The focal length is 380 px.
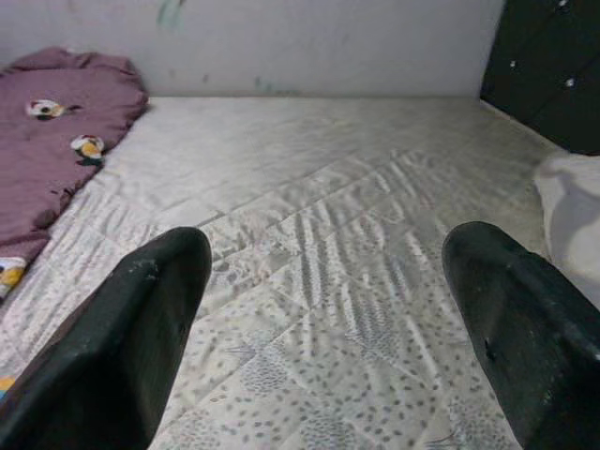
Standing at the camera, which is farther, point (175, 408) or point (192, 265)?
point (175, 408)

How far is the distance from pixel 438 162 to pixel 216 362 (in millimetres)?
721

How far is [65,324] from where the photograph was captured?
6.4cm

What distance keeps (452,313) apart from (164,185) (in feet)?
1.973

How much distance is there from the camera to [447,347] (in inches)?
18.68

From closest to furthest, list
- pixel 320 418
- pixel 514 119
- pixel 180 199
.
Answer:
pixel 320 418 < pixel 180 199 < pixel 514 119

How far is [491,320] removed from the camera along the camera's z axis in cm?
7.9

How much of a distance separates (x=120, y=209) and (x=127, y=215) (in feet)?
0.086

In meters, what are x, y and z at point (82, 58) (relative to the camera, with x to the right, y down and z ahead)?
(-0.684, -0.525, 1.180)

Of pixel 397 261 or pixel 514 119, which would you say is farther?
pixel 514 119

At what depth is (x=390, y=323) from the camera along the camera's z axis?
0.504m

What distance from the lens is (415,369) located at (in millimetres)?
446

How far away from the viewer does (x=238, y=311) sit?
51.5 cm

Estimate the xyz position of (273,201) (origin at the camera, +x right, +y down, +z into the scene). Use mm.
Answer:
(-56, -50, 755)

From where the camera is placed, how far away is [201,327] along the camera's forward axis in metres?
0.490

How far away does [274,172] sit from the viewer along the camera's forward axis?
85.4cm

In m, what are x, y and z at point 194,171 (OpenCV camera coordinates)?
(-0.239, -0.124, 0.852)

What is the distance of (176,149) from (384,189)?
20.38 inches

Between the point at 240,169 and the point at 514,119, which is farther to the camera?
the point at 514,119

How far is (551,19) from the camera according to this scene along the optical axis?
3.363 ft

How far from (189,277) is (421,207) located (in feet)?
2.355

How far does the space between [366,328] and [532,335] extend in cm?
44.6

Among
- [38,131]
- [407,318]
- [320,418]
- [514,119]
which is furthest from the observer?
[514,119]
